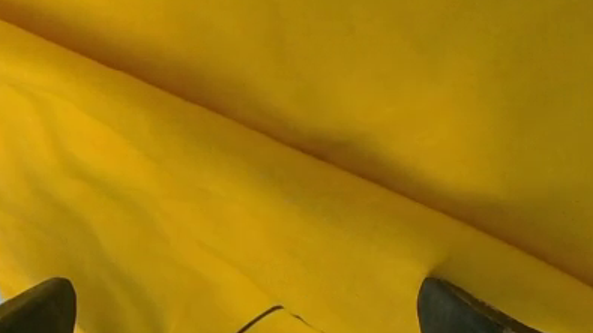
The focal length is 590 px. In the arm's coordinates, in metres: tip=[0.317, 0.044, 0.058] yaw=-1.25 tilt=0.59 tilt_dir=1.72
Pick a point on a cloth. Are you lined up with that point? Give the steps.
Cloth: pixel (245, 89)
Spot straight below the gripper: (304, 217)
Offset right in the picture ≈ -0.028 m
Offset up in the picture ≈ 0.025 m
Picture right, in the arm's axes = (cos(yaw), sin(yaw)) = (cos(-1.25), sin(-1.25)) = (0.315, -0.949)
Picture up, in the arm's axes = (-sin(yaw), cos(yaw)) = (0.949, 0.315)
Move = offset right × picture right + offset up × picture up = -0.028 × (0.315, -0.949) + 0.025 × (0.949, 0.315) = (0.015, 0.034) m
New position = tip + move = (0.317, 0.044) + (0.015, 0.034) = (0.332, 0.078) m
Length of the move = √(0.015² + 0.034²) = 0.037 m
Lined up (within 0.02 m)? 0.037 ≥ 0.02, so no
